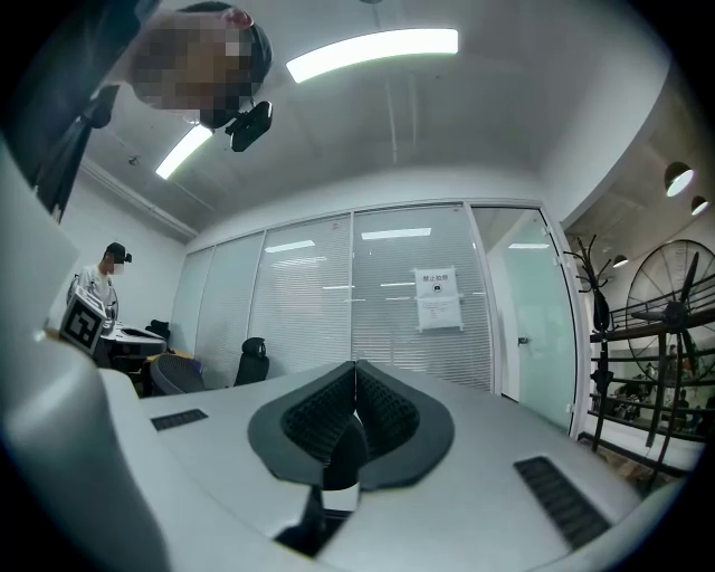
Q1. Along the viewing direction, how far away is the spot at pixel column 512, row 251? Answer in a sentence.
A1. Looking through the camera, the spot at pixel column 512, row 251 is about 1.14 metres away.

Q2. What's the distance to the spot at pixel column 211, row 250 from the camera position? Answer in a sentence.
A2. The spot at pixel column 211, row 250 lies at roughly 2.00 metres from the camera.

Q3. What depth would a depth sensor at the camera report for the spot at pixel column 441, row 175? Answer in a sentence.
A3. The estimated depth of the spot at pixel column 441, row 175 from the camera is 1.43 metres.

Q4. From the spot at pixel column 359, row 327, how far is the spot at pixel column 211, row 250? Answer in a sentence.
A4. distance from the spot at pixel column 359, row 327 to the spot at pixel column 211, row 250 is roughly 2.43 metres

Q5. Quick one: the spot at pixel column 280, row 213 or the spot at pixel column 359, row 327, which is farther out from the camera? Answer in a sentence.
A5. In terms of distance to the camera, between the spot at pixel column 359, row 327 and the spot at pixel column 280, row 213 the larger belongs to the spot at pixel column 280, row 213.

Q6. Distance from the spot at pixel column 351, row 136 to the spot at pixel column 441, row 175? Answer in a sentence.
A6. The 3D distance between the spot at pixel column 441, row 175 and the spot at pixel column 351, row 136 comes to 1.22 metres.

